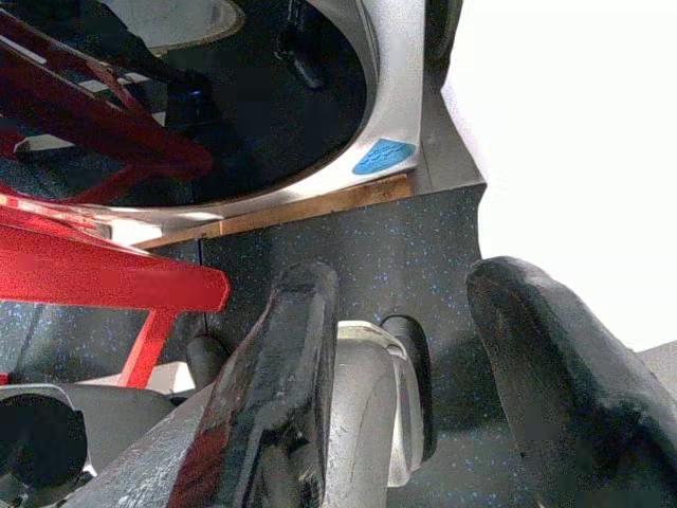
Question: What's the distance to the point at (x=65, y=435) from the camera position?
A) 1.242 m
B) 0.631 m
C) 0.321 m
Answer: C

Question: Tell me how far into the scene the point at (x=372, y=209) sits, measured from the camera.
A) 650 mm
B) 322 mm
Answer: A

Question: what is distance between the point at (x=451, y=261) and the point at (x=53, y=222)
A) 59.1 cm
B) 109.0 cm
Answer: A

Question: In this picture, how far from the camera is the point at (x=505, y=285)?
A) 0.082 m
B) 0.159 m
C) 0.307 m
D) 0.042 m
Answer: A

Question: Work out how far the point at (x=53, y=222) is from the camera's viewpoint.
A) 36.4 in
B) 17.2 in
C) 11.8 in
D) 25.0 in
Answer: D

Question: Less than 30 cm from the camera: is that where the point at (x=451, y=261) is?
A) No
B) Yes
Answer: A

